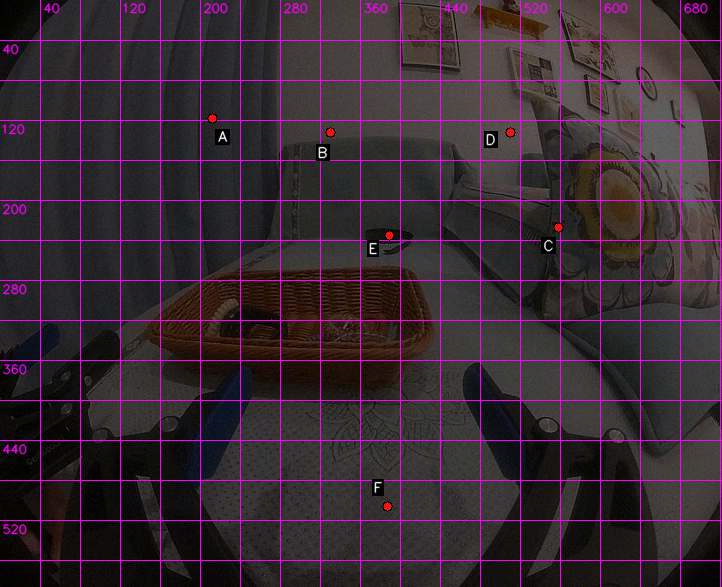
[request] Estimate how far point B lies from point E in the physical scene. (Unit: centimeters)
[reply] 66.0
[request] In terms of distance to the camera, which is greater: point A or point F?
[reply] point A
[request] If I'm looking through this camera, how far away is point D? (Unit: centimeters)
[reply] 110.3
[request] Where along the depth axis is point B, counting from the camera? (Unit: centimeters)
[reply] 120.7
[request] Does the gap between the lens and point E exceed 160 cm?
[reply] No.
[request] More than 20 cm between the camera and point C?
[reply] Yes.
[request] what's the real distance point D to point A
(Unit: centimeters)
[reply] 135.4
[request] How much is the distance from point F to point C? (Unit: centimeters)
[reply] 41.9
